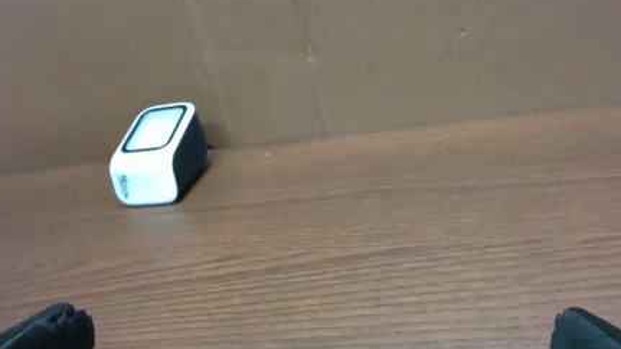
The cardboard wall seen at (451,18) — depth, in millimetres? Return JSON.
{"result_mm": 543}
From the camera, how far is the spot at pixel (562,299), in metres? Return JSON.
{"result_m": 0.316}
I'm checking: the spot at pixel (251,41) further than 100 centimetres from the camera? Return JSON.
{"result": false}
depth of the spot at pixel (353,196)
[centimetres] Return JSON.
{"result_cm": 49.7}
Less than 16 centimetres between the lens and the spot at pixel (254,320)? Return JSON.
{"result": false}
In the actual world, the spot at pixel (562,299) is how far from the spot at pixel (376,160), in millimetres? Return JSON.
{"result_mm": 280}
